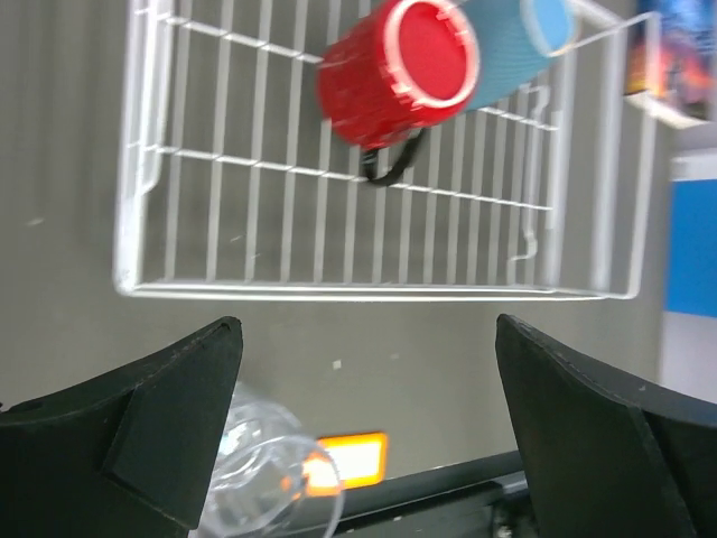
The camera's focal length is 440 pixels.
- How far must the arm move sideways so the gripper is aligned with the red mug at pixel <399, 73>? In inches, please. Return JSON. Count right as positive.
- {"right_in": 0.7}
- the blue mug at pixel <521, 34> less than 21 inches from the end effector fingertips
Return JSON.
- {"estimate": true}
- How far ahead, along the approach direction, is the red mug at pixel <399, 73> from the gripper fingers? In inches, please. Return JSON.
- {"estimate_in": 7.0}
